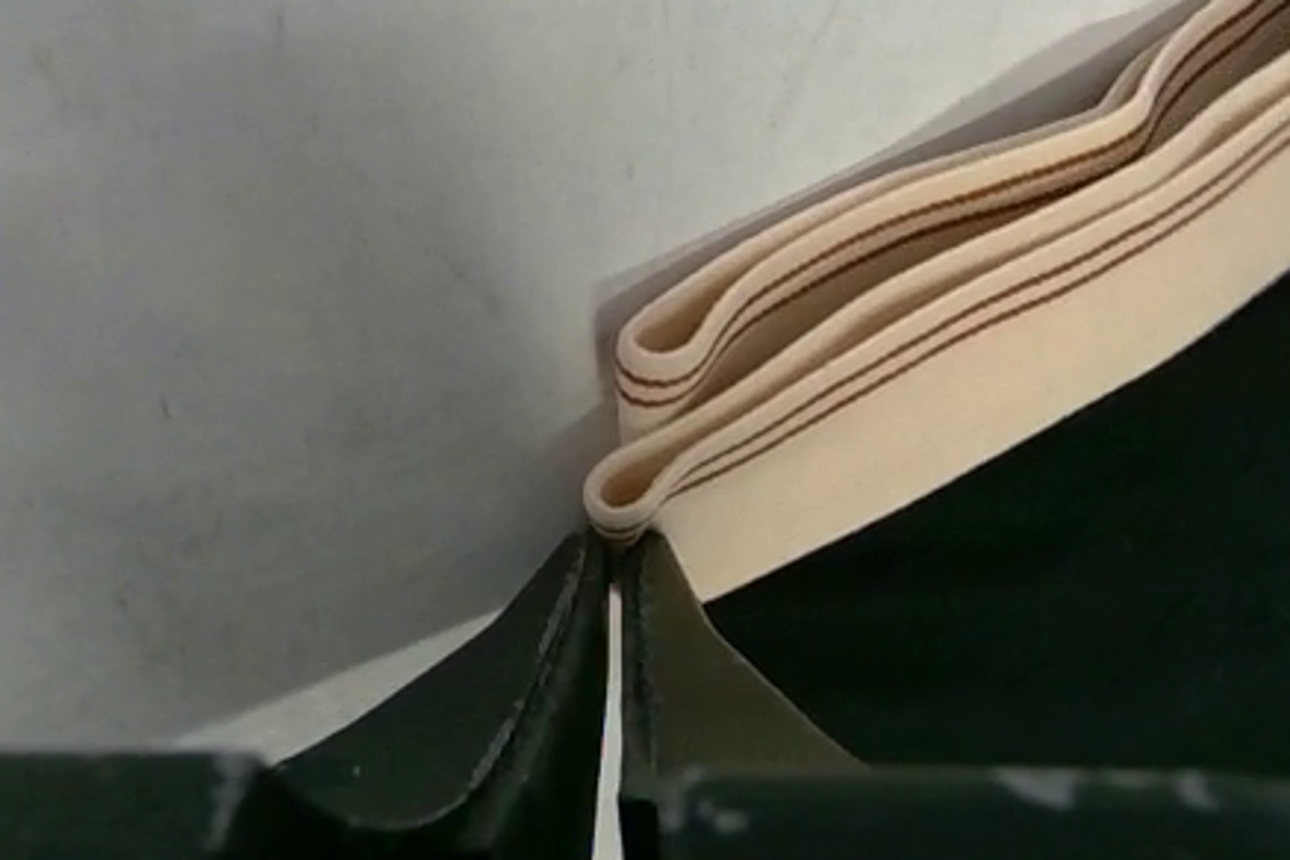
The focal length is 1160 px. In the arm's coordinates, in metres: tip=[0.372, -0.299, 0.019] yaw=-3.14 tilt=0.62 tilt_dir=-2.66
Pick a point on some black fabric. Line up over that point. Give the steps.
Black fabric: at (1141, 593)
Spot straight below the gripper: (610, 538)
Offset right in the image ≈ 0.113 m
Offset up in the image ≈ -0.058 m
Image right, in the arm's axes = (cos(yaw), sin(yaw)) = (cos(-3.14), sin(-3.14)) = (-1.000, -0.002)
Image up, in the arm's axes = (-sin(yaw), cos(yaw)) = (0.002, -1.000)
Move = offset right * image right + offset up * image up = 0.113 * (-1.000, -0.002) + (-0.058) * (0.002, -1.000) = (-0.113, 0.058) m
Goal = tip + move = (0.372, -0.299) + (-0.113, 0.058) = (0.259, -0.241) m
Distance to move = sqrt((-0.113)^2 + 0.058^2) = 0.127 m
Lined up before the move (within 0.02 m)? 0.127 >= 0.02, so no
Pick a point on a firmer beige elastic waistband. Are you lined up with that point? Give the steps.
Firmer beige elastic waistband: at (917, 322)
Spot straight below the gripper: (610, 538)
Offset right in the image ≈ 0.038 m
Offset up in the image ≈ 0.027 m
Image right, in the arm's axes = (cos(yaw), sin(yaw)) = (cos(-3.14), sin(-3.14)) = (-1.000, -0.002)
Image up, in the arm's axes = (-sin(yaw), cos(yaw)) = (0.002, -1.000)
Move = offset right * image right + offset up * image up = 0.038 * (-1.000, -0.002) + 0.027 * (0.002, -1.000) = (-0.038, -0.027) m
Goal = tip + move = (0.372, -0.299) + (-0.038, -0.027) = (0.334, -0.326) m
Distance to move = sqrt((-0.038)^2 + (-0.027)^2) = 0.047 m
Lined up (within 0.02 m)? 0.047 >= 0.02, so no
